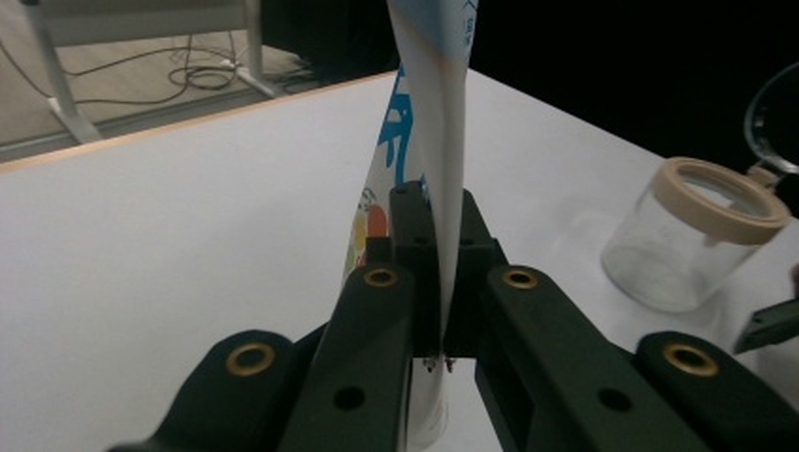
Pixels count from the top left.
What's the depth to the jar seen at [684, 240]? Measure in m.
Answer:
0.273 meters
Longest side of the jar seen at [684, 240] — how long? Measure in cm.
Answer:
11.8 centimeters
